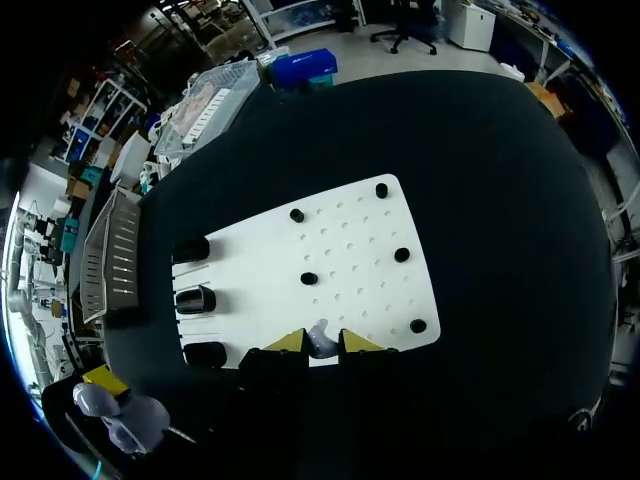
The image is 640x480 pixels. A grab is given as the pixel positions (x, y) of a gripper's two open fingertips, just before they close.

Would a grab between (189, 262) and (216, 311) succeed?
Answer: No

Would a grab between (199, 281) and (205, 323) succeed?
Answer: Yes

